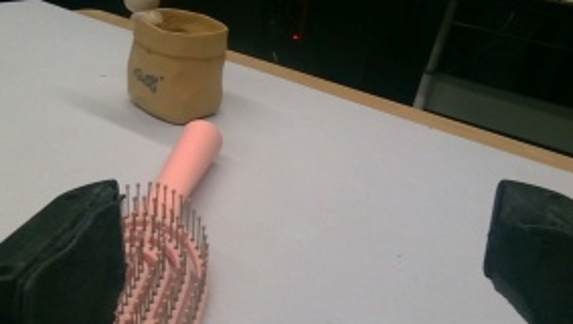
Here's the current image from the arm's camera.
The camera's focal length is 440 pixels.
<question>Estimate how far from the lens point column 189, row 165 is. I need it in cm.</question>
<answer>26.8</answer>
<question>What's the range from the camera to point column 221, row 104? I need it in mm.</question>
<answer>415</answer>
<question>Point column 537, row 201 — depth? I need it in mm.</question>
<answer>83</answer>
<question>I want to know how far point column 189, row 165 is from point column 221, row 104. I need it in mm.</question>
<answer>158</answer>
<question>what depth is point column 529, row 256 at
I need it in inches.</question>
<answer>3.2</answer>
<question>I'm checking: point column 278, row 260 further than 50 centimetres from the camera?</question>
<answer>No</answer>
